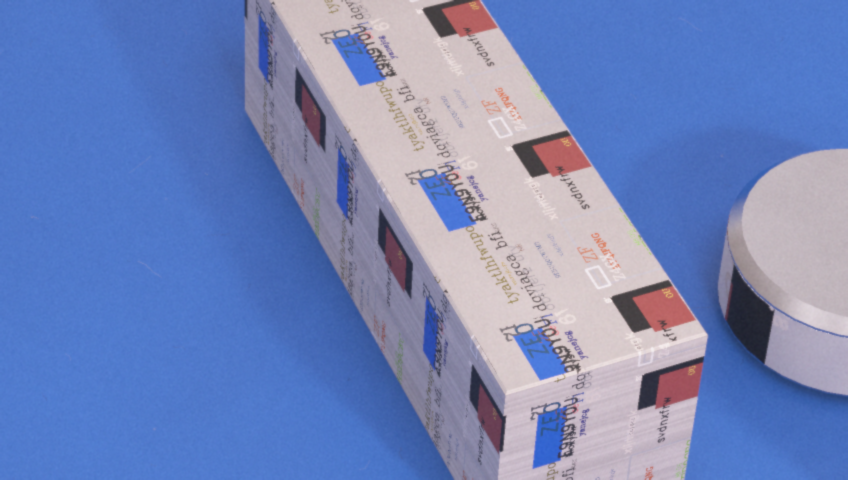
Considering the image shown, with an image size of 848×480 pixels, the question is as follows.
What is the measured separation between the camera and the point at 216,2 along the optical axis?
1.010 meters

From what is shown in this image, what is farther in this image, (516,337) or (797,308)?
(797,308)

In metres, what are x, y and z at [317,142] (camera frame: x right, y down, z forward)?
(-0.034, -0.031, 0.898)

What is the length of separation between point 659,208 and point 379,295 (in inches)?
4.60

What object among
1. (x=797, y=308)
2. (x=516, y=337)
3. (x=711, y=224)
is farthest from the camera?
(x=711, y=224)

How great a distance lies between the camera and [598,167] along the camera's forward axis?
0.957 m

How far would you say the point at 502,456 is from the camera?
809 mm

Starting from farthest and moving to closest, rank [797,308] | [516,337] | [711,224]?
[711,224], [797,308], [516,337]

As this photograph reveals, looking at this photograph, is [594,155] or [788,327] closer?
[788,327]

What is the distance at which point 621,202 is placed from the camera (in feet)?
3.100

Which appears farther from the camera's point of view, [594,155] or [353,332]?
[594,155]

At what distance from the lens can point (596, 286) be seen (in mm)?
821

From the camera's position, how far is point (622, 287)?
821 mm

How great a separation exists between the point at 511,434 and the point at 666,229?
15.5cm

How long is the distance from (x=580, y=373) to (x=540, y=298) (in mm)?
30

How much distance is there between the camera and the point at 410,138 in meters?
0.863

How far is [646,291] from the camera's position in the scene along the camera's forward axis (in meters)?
0.820

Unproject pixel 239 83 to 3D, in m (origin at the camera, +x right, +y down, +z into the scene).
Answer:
(-0.064, -0.054, 0.979)

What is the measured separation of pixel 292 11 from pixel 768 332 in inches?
7.18

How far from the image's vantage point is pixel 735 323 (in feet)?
2.932

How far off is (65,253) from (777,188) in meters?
0.231

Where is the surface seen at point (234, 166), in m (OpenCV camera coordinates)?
(-0.064, -0.025, 0.950)

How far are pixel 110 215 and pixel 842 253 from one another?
239 millimetres
